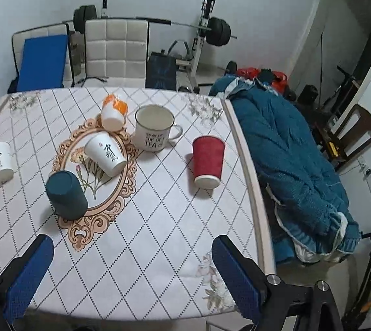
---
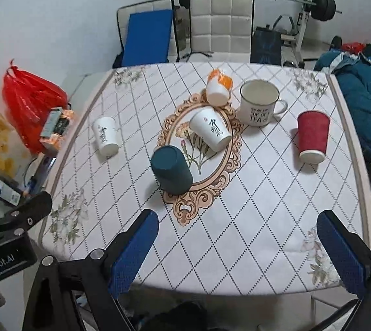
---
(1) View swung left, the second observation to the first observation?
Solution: no
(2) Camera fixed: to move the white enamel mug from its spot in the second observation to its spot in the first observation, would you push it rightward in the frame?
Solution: no
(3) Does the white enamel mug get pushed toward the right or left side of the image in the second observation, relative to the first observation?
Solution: right
